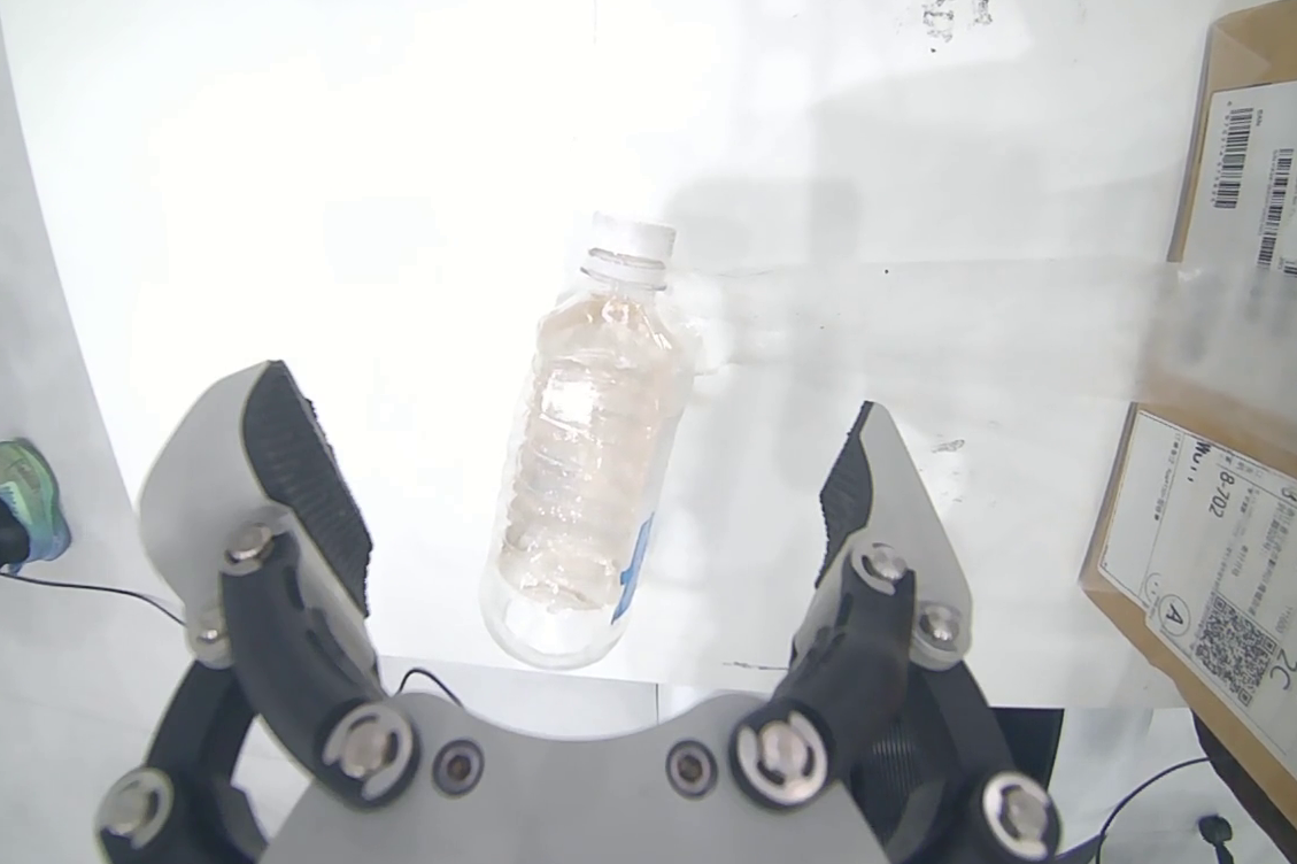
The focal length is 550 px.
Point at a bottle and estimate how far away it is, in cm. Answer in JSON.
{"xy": [614, 373], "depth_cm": 19.5}
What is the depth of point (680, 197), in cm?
21.8
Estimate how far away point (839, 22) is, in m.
0.190
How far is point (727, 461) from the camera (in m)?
0.251
